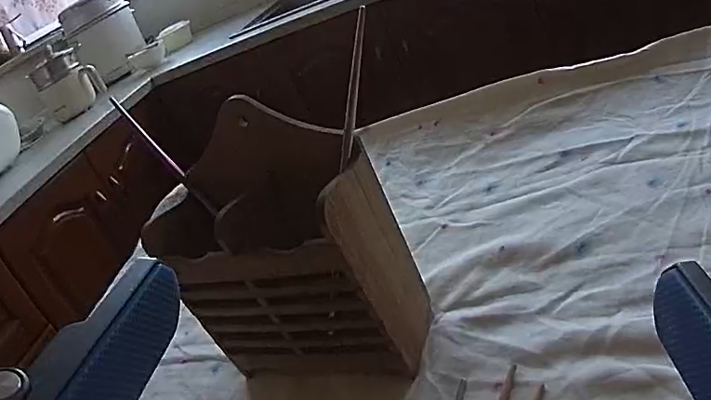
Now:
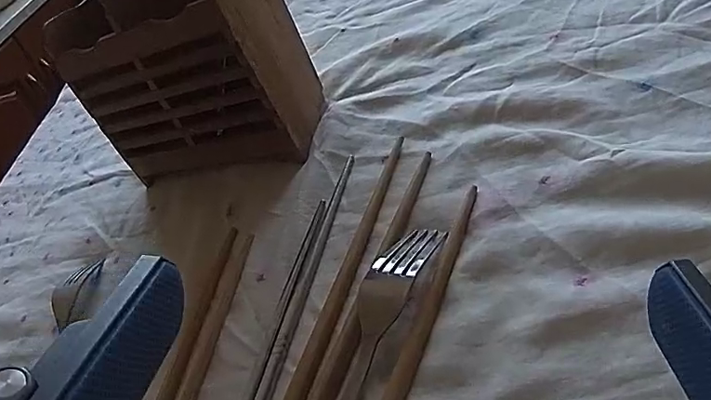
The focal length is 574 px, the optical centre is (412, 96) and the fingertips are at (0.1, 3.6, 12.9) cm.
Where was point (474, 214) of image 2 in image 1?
out of view
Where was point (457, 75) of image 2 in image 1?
[566, 296]
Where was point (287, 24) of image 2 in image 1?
[401, 249]
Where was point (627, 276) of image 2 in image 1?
out of view
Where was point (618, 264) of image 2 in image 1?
out of view
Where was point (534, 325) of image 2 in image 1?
out of view
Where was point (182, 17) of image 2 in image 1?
[299, 251]
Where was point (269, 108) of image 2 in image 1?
[385, 335]
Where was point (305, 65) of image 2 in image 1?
[415, 284]
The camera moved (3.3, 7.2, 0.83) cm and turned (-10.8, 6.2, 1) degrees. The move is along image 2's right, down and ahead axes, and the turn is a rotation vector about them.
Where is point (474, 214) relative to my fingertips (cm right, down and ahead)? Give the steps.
In image 1: out of view, so can't triangulate
Estimated depth ≈ 26.0 cm
Right of the camera = (x − centre x) × depth / focal length = (474 − 412) × 26.0 / 574 = 2.8 cm
Down from the camera = (y − centre y) × depth / focal length = (214 − 96) × 26.0 / 574 = 5.3 cm
From the fingertips = (right, down, depth) − fingertips = (2.8, 5.3, 26.0) − (0.1, 3.6, 12.9) = (2.7, 1.7, 13.1) cm
If I closed now, would that point be between the fingertips? no
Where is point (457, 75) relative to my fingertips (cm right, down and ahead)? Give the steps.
In image 1: (566, 296)
Lens distortion: too large to triangulate
Estimated depth ≈ 35.6 cm
Right of the camera = (x − centre x) × depth / focal length = (457 − 412) × 35.6 / 574 = 2.8 cm
Down from the camera = (y − centre y) × depth / focal length = (75 − 96) × 35.6 / 574 = -1.3 cm
From the fingertips = (right, down, depth) − fingertips = (2.8, -1.3, 35.6) − (0.1, 3.6, 12.9) = (2.7, -4.9, 22.7) cm
If I closed now, would that point be between the fingertips? no
